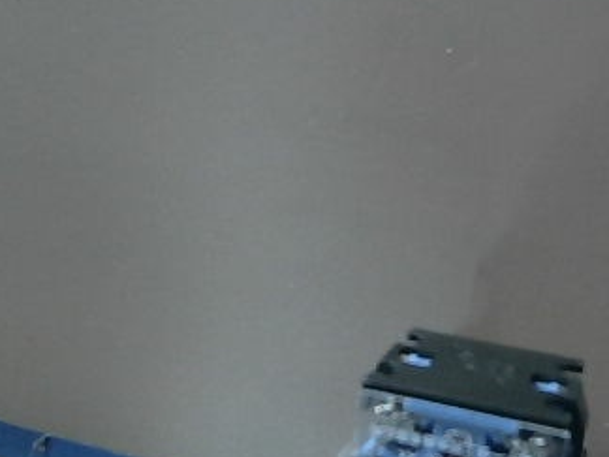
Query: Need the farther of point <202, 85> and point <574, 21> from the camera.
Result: point <202, 85>
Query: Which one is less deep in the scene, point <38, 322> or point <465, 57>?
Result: point <465, 57>
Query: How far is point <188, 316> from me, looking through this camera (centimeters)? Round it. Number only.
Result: 20
